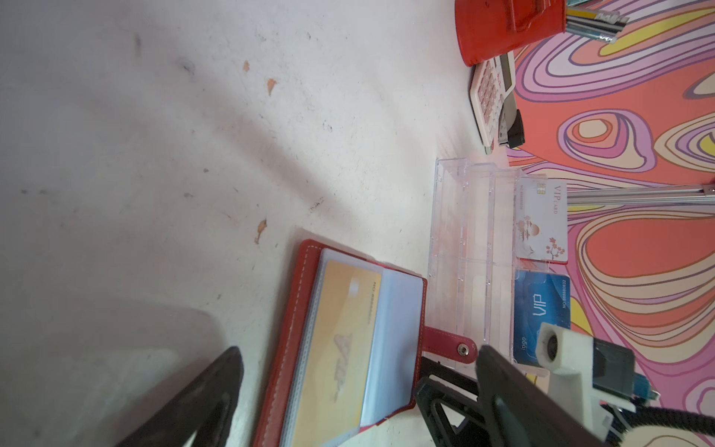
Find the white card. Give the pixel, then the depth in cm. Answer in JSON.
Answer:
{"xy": [541, 221], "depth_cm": 28.1}

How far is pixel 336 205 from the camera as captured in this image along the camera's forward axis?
0.504ft

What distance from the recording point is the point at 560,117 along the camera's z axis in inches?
23.48

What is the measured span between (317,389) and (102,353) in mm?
91

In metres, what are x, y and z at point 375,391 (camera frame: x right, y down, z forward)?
(0.010, 0.111, 0.172)

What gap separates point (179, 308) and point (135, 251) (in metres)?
0.024

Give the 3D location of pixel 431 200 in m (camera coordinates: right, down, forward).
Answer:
(0.078, -0.020, 0.274)

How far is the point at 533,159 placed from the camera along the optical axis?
72.8cm

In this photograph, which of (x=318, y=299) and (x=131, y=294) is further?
(x=318, y=299)

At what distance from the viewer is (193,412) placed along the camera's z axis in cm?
6.7

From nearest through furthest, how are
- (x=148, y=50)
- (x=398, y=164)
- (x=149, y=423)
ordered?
(x=149, y=423)
(x=148, y=50)
(x=398, y=164)

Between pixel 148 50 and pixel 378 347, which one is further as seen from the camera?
pixel 378 347

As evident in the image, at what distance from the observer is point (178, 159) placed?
0.090 meters

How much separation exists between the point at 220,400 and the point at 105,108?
9.2 cm

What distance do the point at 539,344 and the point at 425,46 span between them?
29.0cm

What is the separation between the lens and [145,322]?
0.083 meters

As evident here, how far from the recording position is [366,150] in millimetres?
179

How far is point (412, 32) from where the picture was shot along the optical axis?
0.236m
